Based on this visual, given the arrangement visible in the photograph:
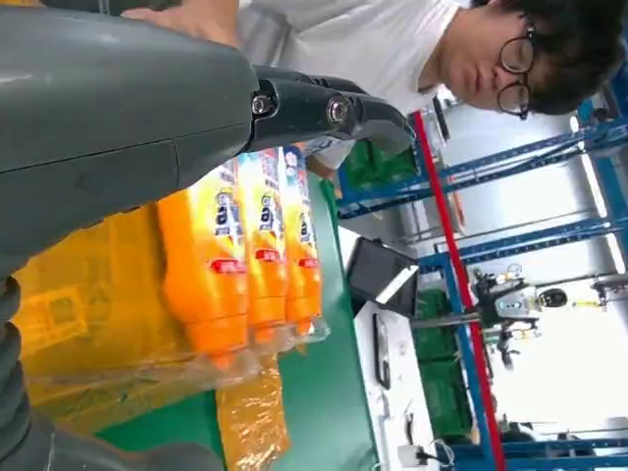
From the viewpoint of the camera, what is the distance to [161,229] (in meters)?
0.365

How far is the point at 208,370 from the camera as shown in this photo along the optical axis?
0.389m

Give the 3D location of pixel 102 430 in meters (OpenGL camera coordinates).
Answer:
(-0.151, -0.139, -0.294)

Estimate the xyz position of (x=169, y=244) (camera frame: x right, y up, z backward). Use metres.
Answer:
(-0.125, -0.008, -0.359)

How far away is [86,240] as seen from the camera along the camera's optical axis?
0.315 m

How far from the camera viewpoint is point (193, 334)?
362mm

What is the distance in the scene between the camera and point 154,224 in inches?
15.17

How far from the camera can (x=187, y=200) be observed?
36.0cm

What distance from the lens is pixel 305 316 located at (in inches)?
19.63

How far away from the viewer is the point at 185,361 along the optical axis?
38.2cm

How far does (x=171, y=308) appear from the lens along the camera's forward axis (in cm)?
36.9
